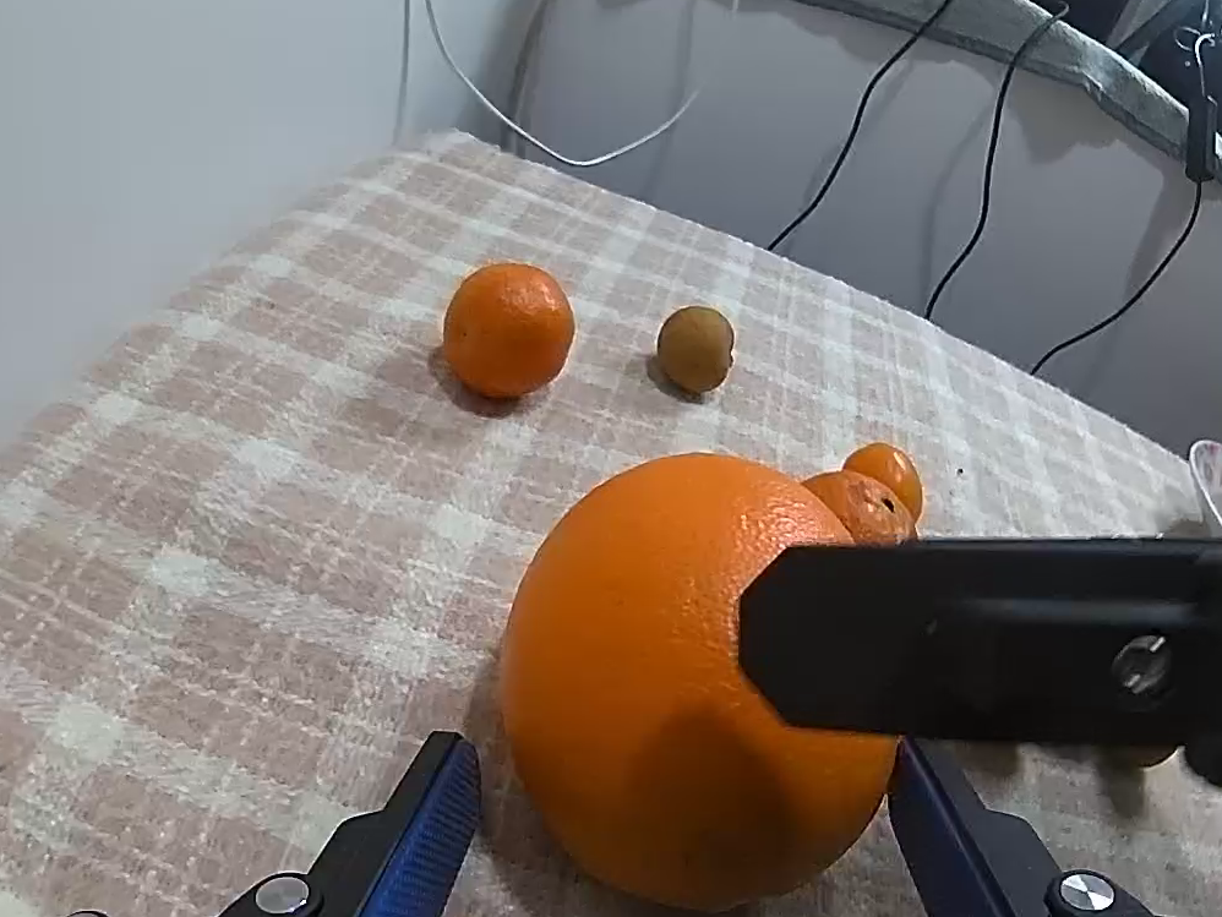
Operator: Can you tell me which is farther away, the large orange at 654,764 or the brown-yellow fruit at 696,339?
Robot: the brown-yellow fruit
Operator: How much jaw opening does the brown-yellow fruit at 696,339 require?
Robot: 0.9 in
